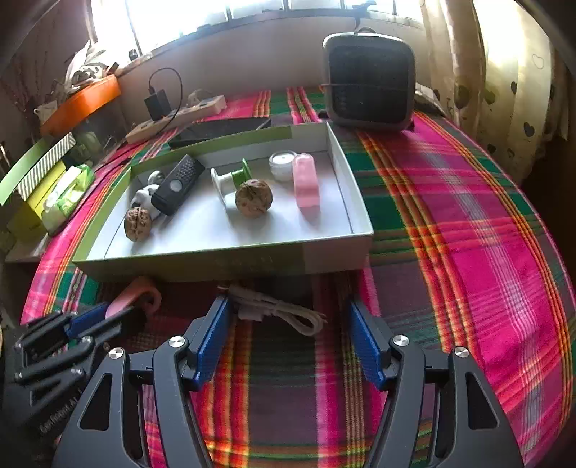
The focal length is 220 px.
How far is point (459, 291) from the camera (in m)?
0.113
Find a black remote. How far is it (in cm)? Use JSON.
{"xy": [169, 197], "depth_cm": 18.1}
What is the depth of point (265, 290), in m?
0.136
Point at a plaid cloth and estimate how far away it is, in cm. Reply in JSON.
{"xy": [464, 265], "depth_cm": 12.3}
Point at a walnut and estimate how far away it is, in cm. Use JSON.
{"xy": [255, 194], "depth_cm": 15.3}
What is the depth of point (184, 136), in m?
0.299
